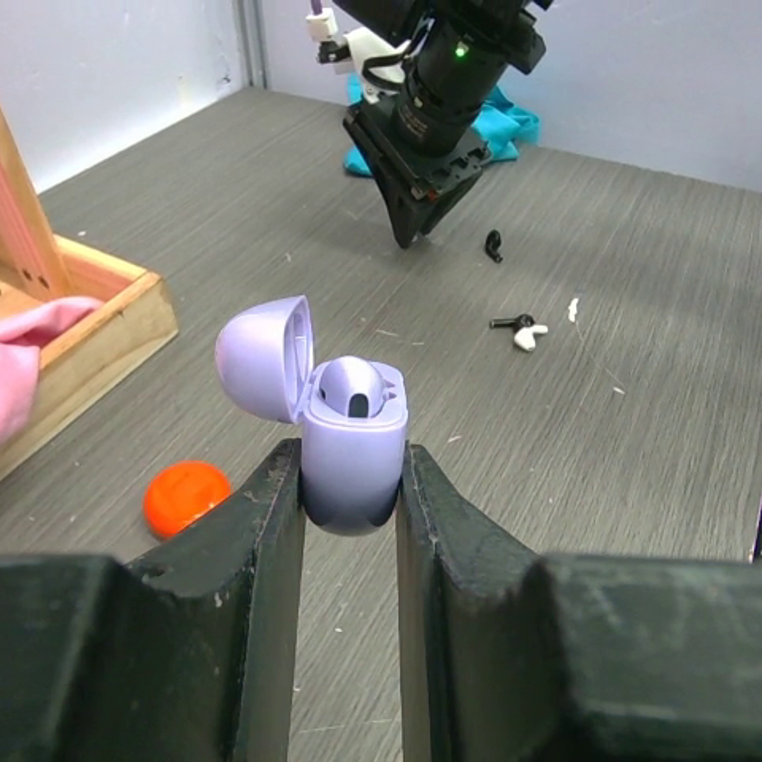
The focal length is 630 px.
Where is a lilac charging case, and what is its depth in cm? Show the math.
Pixel: (348, 404)
Edge pixels: (261, 305), (394, 504)
Span in pixels = √((394 - 261)² + (504 - 305)²) = 239 px
Physical span ≈ 4.8 cm
Depth = focal length × physical span / span in pixels = 630 × 4.8 / 239 = 12.7 cm
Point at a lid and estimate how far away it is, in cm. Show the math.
Pixel: (264, 348)
Edge pixels: (261, 306), (268, 420)
Span in pixels = √((268 - 261)² + (420 - 306)²) = 114 px
Physical span ≈ 2.3 cm
Depth = focal length × physical span / span in pixels = 630 × 2.3 / 114 = 12.7 cm
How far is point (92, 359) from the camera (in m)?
0.41
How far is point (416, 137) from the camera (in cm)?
45.8
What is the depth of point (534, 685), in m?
0.04
